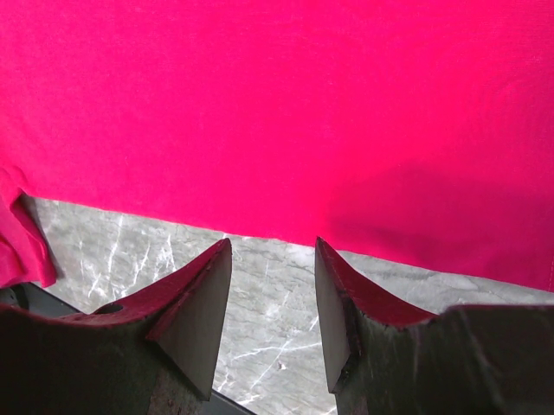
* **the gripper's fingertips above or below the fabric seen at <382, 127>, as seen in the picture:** below
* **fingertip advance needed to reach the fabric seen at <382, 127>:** 3.8 cm
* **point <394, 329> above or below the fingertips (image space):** below
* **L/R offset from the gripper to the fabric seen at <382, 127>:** 4.7 cm to the right
